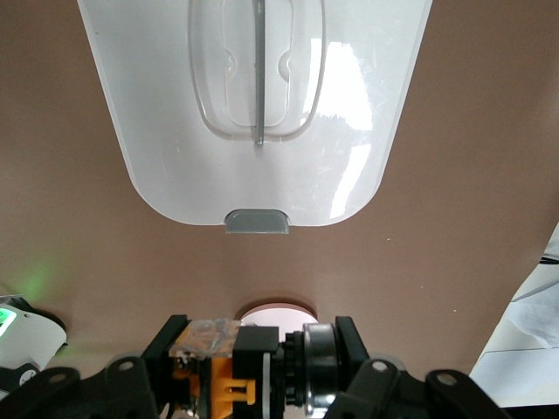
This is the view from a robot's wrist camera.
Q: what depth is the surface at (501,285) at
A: The range from the camera to the surface at (501,285) is 0.682 m.
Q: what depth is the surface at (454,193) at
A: The range from the camera to the surface at (454,193) is 0.526 m.
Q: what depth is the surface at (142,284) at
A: The range from the camera to the surface at (142,284) is 0.636 m.
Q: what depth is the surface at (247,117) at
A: The range from the camera to the surface at (247,117) is 0.276 m.
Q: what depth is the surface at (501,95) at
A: The range from the camera to the surface at (501,95) is 0.427 m.
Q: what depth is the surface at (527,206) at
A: The range from the camera to the surface at (527,206) is 0.549 m.
